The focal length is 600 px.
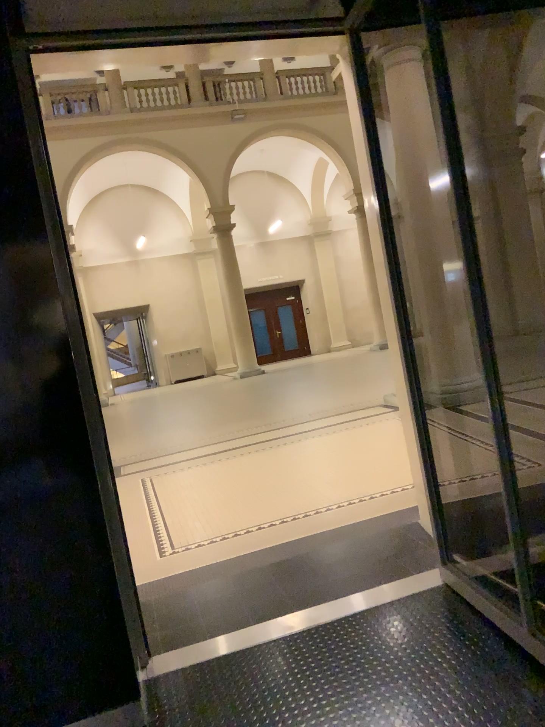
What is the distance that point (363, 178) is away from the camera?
269 cm

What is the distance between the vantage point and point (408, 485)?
413cm

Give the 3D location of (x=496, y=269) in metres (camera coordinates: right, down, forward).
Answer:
(0.77, -0.29, 2.06)

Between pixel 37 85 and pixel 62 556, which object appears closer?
pixel 62 556

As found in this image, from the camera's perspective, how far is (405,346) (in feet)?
9.02

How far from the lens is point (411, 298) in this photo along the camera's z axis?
2.74 metres

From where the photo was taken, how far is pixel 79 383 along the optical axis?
2.07 m

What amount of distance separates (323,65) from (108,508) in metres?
2.40

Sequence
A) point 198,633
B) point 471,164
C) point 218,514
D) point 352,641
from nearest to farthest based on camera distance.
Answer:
1. point 471,164
2. point 352,641
3. point 198,633
4. point 218,514

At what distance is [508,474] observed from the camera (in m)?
2.04

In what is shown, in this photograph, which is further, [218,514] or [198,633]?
[218,514]

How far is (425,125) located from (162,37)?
1120 millimetres

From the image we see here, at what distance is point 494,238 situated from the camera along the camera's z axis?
204 cm

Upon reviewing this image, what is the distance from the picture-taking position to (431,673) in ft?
6.91

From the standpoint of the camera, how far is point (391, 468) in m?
4.59

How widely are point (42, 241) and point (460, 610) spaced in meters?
2.15

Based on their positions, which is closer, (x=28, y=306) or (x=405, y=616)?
(x=28, y=306)

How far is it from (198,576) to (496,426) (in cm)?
189

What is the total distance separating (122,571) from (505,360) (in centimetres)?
151

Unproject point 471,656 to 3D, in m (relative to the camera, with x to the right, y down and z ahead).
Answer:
(0.72, 1.08, 2.17)

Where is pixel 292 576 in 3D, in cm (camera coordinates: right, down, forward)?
(11, 111, 304)

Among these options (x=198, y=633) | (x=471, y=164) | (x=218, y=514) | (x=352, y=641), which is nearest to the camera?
(x=471, y=164)

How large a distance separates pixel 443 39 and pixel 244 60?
4.12ft
